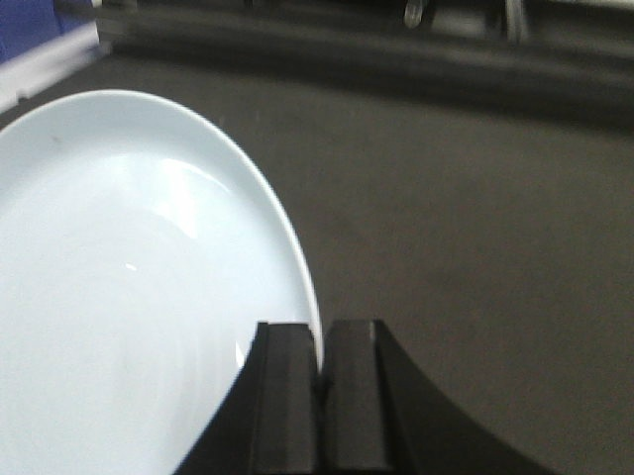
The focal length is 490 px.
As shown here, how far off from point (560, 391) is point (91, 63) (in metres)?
0.885

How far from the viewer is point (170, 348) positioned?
6.97 inches

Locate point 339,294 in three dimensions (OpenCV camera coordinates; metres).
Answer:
(0.023, 0.074, 0.495)

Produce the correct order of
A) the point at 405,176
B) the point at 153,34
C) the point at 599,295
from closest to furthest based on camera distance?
the point at 599,295, the point at 405,176, the point at 153,34

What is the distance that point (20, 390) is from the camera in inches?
7.28

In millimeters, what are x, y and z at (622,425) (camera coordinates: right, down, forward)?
(251, 168, 404)

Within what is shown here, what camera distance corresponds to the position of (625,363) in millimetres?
451

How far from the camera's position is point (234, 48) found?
0.917m

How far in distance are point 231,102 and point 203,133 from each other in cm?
65.7

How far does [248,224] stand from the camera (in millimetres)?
173

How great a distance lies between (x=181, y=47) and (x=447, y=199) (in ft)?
1.952

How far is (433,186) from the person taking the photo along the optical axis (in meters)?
0.651

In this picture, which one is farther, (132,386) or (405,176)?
(405,176)

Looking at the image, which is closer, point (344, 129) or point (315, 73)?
point (344, 129)

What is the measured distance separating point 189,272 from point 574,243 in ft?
1.725

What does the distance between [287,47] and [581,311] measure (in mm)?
665

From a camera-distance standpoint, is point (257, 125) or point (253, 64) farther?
point (253, 64)

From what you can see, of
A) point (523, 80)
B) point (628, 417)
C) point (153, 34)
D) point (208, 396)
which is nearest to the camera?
point (208, 396)

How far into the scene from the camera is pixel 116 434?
178 mm

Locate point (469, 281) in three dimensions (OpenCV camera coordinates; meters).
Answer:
(0.161, 0.064, 0.520)

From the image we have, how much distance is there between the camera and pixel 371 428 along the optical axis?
8.7 cm

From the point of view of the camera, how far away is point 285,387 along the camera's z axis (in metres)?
0.093

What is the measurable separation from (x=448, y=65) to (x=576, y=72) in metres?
0.205
